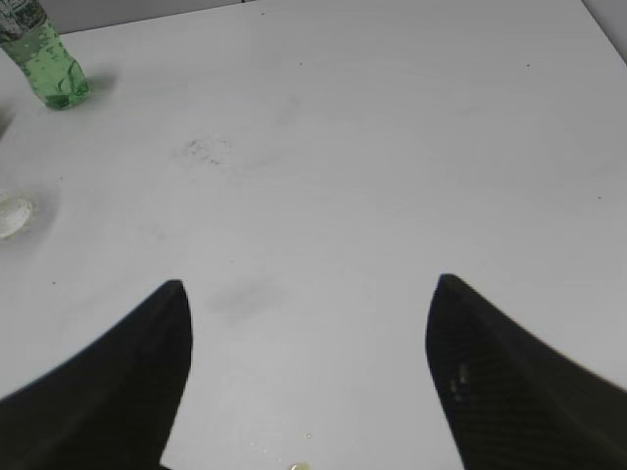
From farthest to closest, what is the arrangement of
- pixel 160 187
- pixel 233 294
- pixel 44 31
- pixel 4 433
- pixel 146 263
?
pixel 44 31 > pixel 160 187 > pixel 146 263 > pixel 233 294 > pixel 4 433

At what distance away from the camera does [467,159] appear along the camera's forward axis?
16.72 inches

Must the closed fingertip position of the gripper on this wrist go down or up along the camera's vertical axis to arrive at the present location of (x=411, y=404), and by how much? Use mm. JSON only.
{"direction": "down", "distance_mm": 96}

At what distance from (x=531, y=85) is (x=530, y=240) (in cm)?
18.0

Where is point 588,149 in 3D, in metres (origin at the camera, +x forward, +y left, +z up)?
(0.411, -0.231, 0.057)

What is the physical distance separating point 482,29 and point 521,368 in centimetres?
52.6

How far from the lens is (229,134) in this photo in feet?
1.623

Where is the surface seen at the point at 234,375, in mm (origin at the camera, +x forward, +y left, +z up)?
(343, 58, -113)

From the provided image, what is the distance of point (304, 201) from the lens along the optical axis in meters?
0.426

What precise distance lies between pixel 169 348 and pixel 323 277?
0.915ft

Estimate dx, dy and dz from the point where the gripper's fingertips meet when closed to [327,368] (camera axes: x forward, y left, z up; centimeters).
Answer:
(21.3, -0.9, -8.0)

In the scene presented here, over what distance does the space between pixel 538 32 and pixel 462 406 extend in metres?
0.513

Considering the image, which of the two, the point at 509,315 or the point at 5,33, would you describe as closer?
the point at 509,315

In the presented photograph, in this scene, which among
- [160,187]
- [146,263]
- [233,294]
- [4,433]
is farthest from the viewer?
[160,187]

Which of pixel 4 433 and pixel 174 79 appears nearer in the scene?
pixel 4 433

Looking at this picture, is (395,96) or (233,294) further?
(395,96)

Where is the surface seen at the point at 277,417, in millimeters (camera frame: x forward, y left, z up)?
(321, 25, -133)

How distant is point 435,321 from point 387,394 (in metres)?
0.222

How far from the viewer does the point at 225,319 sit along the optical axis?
37.0 cm

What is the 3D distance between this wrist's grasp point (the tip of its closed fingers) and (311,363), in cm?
23.1

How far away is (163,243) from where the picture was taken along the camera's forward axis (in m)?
0.424

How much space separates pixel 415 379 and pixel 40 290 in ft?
1.050

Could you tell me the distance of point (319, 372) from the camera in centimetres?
33.4

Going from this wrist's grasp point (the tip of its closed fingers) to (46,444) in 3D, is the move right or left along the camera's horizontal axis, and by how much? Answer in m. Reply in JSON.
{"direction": "left", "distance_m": 0.031}

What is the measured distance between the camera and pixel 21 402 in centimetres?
6.8

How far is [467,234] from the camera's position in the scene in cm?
38.0

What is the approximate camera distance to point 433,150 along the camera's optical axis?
1.435 ft
